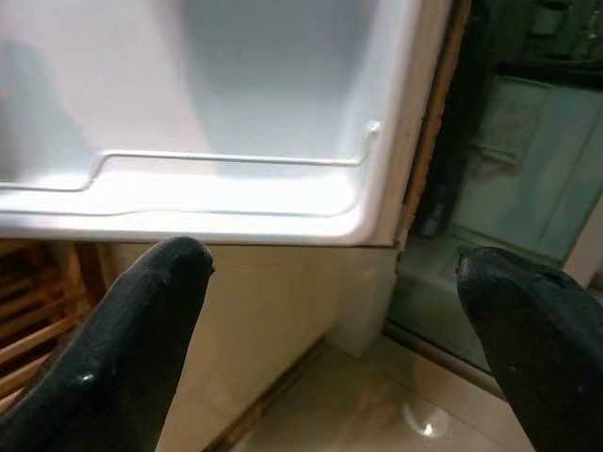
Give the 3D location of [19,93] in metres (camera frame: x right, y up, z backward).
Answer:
(-0.203, 0.095, -0.275)

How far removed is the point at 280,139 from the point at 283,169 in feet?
0.075

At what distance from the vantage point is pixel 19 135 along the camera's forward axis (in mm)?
288

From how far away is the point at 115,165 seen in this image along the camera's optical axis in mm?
300

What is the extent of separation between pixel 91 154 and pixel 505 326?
1.015ft

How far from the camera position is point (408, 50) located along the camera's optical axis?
231mm

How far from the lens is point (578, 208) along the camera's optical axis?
2.575 feet

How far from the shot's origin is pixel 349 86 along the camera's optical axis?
278mm

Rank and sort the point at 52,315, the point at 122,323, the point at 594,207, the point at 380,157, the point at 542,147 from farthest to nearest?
the point at 542,147
the point at 594,207
the point at 52,315
the point at 380,157
the point at 122,323

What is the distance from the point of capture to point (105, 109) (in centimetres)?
28.3

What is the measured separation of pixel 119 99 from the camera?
11.01 inches

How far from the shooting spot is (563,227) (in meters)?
0.818

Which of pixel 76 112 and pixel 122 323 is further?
pixel 76 112

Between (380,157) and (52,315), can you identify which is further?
(52,315)

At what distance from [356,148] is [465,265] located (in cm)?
19.9

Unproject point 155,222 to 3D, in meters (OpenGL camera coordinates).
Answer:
(-0.104, 0.003, -0.272)

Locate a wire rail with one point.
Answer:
(227, 158)

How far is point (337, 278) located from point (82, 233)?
0.676 metres
